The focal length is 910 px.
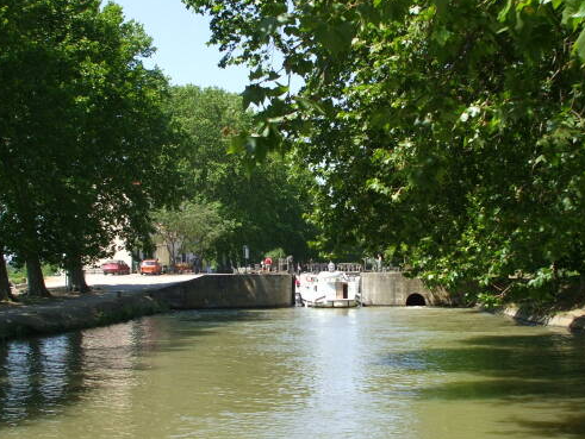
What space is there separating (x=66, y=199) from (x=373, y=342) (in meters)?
12.5

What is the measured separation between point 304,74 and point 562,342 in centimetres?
2171

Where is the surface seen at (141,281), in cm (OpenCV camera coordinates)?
(-1031, 422, 6199)

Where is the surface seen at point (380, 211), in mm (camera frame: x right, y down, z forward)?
(2023, -189, 20917)

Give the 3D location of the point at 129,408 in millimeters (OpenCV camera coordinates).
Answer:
(-2967, 3443, 16474)

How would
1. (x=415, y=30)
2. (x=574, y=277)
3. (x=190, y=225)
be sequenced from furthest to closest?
1. (x=190, y=225)
2. (x=574, y=277)
3. (x=415, y=30)

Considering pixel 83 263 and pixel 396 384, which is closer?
pixel 396 384

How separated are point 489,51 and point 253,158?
308 cm

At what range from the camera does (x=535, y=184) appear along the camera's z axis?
14515 millimetres

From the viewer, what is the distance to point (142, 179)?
43.4 metres

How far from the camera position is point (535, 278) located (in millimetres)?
16654

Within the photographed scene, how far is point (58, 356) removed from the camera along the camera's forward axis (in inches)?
988

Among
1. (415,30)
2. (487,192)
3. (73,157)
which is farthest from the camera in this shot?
(73,157)

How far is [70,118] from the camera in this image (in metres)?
33.9

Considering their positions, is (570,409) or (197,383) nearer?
(570,409)

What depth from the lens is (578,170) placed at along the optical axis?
13.3 metres

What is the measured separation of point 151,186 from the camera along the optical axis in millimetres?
43955

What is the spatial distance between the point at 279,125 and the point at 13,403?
1288 centimetres

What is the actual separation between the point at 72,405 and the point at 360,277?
3960 cm

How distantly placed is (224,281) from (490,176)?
130ft

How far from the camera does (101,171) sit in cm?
4072

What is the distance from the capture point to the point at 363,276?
55288 mm

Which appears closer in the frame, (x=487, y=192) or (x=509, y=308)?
(x=487, y=192)
